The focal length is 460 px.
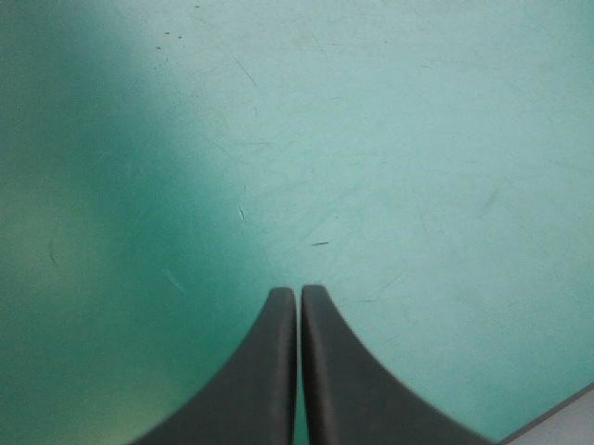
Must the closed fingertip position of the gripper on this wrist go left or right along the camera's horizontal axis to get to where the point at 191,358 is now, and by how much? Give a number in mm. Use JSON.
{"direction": "left", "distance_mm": 56}

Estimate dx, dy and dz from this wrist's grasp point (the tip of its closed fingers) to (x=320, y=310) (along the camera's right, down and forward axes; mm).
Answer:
(4, -7, -20)

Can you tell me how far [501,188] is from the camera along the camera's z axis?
267 millimetres

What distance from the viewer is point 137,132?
0.995 feet

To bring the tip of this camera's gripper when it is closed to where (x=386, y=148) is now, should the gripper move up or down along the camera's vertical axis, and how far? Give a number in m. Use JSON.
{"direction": "up", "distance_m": 0.063}

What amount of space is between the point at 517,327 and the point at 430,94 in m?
0.15

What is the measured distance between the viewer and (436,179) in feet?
0.89

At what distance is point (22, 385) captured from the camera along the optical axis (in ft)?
0.83

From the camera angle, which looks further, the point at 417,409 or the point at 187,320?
the point at 187,320

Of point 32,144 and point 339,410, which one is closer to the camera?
point 339,410

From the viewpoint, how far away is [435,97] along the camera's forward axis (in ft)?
0.96

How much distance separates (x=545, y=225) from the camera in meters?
0.26

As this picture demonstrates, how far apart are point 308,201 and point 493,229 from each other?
0.10 meters

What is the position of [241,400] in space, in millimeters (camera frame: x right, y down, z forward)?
(-8, 30, 69)

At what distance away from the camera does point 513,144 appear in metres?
0.28

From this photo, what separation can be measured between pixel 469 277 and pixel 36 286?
247 mm

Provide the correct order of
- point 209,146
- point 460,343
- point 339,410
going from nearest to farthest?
point 339,410 < point 460,343 < point 209,146

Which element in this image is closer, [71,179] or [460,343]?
[460,343]

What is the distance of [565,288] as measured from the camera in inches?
9.59

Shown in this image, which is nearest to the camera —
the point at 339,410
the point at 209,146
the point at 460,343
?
the point at 339,410

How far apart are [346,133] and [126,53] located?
6.60 inches

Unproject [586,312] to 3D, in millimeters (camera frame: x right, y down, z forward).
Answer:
(151, 58, 239)

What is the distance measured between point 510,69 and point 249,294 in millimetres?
215

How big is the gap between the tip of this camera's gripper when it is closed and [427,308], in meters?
0.15

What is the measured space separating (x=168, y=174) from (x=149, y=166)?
0.01 m

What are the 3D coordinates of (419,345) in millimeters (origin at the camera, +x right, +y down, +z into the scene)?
(66, 76, 241)

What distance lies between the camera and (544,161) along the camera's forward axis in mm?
270
